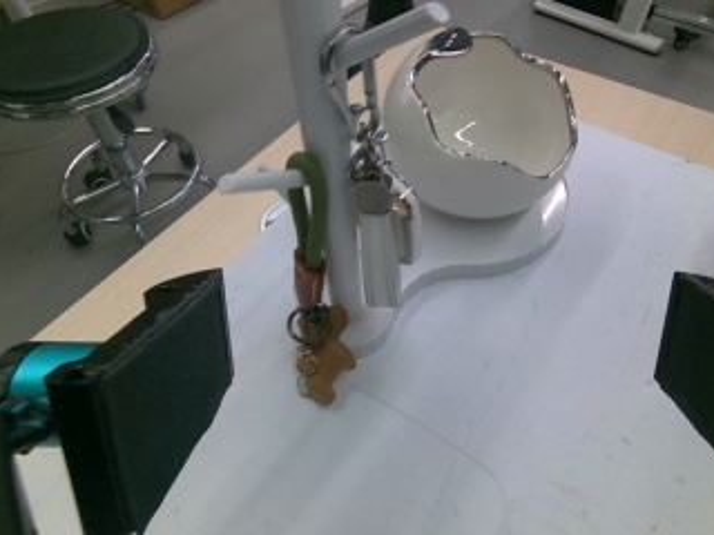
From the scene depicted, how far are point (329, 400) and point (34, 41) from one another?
101.0 cm

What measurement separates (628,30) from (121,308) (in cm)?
191.7

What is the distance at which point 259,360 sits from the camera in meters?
0.310

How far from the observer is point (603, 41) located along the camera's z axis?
5.508ft

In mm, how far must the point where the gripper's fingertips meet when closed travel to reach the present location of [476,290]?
228

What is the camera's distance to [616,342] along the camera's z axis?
0.301m

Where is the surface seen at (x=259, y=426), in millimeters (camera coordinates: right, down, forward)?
(-55, 92, 284)

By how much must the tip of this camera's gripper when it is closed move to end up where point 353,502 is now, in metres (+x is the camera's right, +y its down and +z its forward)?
(-0.020, 0.117, 0.144)

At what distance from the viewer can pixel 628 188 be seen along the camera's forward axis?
38.1 cm

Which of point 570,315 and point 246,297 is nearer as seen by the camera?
point 570,315

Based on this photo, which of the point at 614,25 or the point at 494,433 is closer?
the point at 494,433

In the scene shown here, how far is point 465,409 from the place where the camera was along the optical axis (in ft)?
0.925

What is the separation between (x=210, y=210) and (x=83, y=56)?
697 mm

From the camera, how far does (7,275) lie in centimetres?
118.3

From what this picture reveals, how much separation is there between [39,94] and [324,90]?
2.918 feet

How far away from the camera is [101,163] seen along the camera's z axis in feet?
4.252

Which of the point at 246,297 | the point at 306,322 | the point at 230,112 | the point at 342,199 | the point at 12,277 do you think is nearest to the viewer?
the point at 342,199

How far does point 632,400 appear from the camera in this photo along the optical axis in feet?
0.912

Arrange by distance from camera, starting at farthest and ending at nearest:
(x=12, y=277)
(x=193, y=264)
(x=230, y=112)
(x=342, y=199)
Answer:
(x=230, y=112) > (x=12, y=277) > (x=193, y=264) > (x=342, y=199)

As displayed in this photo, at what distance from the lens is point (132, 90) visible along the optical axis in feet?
3.032

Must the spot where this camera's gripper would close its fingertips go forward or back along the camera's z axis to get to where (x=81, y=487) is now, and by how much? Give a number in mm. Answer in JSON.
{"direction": "back", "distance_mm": 48}

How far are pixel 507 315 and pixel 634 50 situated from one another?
1.784 metres

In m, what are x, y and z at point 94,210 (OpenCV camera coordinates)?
(-0.635, -0.138, 1.229)

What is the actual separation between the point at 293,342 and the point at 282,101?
4.487 feet

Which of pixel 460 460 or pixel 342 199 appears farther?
pixel 460 460

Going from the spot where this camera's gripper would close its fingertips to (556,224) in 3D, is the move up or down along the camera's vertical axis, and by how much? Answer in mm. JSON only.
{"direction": "up", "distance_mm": 40}

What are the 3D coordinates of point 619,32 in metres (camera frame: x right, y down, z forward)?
(0.939, -0.843, 1.653)
